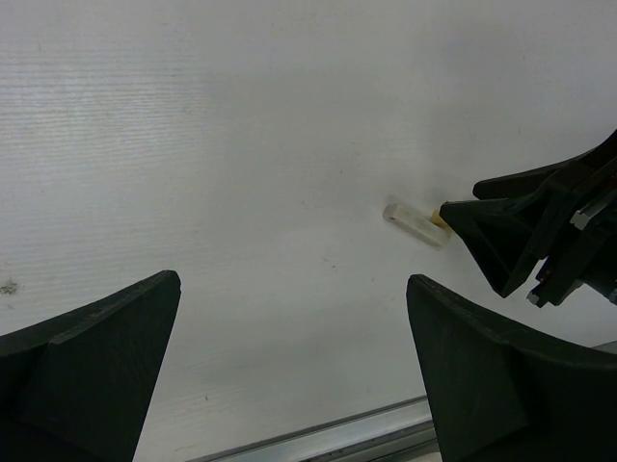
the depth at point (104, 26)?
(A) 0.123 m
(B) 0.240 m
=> B
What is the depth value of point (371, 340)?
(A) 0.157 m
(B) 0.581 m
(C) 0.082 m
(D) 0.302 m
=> D
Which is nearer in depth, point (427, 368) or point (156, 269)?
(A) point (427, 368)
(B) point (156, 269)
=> A
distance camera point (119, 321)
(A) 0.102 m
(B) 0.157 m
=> A
